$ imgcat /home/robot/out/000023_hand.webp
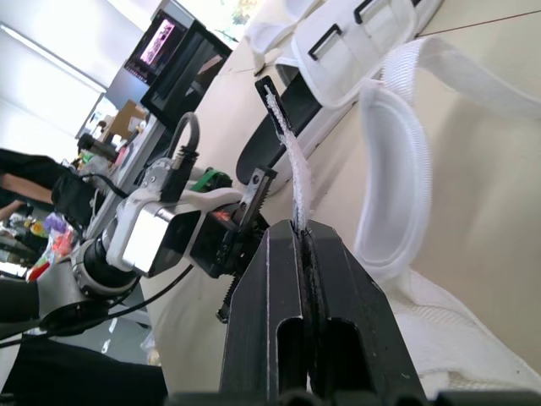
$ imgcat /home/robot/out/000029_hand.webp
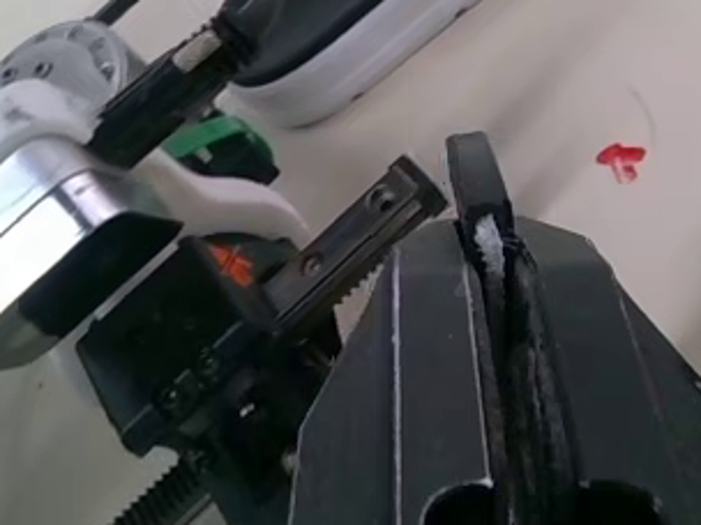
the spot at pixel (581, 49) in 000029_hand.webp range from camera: 26.2 centimetres.
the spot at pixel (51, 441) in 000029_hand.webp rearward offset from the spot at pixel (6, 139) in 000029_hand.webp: 17.8 centimetres.
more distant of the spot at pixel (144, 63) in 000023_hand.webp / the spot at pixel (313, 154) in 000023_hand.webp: The spot at pixel (144, 63) in 000023_hand.webp.
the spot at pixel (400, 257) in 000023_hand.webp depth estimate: 12.3 centimetres.
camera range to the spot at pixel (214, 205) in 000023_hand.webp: 23.5 centimetres.
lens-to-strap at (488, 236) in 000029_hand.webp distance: 8.9 centimetres.
